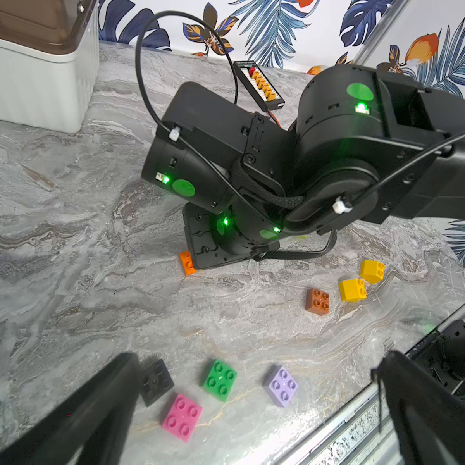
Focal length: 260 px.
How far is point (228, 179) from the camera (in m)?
0.175
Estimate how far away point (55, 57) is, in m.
0.291
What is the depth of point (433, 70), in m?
0.721
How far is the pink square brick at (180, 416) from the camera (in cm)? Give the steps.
Physical size: about 3.2 cm
Opposite edges: (169, 411), (196, 424)
Size in the image = sqrt((196 - 169)^2 + (424 - 411)^2) = 30 px
Distance = focal length * physical size / size in the image = 260 * 3.2 / 30 = 27.7 cm
